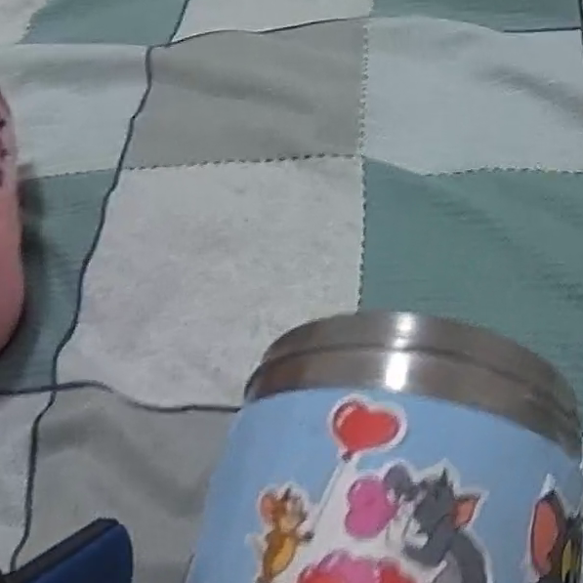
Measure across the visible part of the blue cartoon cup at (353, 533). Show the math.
Real span ≈ 7.0 cm
Opposite edges: (204, 517), (580, 559)
Span in the image = sqrt((580 - 204)^2 + (559 - 517)^2) = 378 px
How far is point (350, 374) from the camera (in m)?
0.130
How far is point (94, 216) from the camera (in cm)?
25.4
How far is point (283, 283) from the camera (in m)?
0.233
